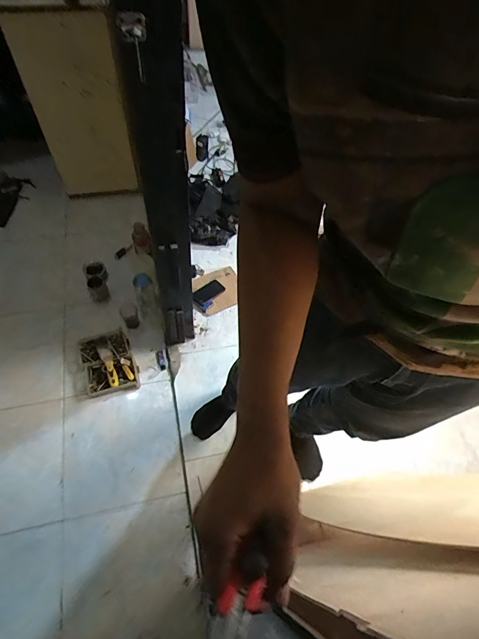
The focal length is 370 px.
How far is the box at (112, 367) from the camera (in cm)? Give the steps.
Edges: (104, 334), (117, 391)
True size ≈ 21.3 cm
Size in the image = √((117 - 104)² + (391 - 334)²) = 58 px
Depth = focal length × true size / size in the image = 370 × 21.3 / 58 = 135.9 cm
